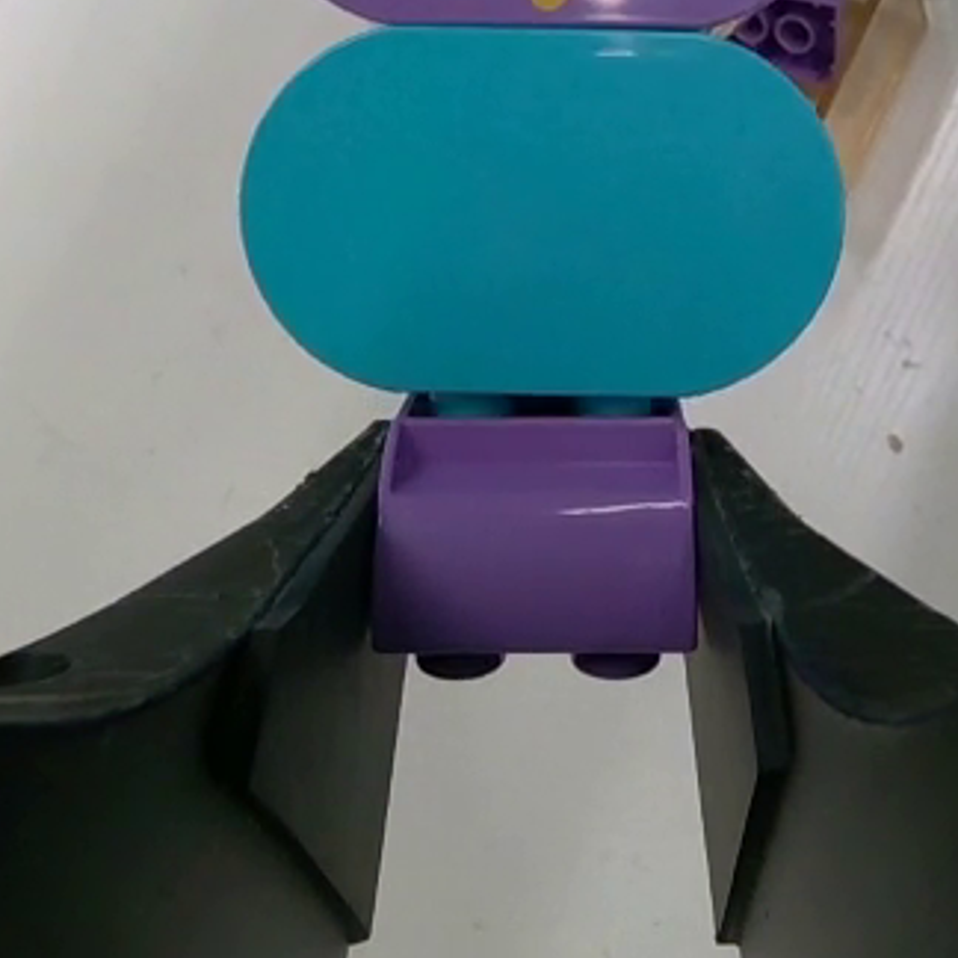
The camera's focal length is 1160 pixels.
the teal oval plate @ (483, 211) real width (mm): 37
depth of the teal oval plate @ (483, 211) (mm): 116
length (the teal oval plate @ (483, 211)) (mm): 60
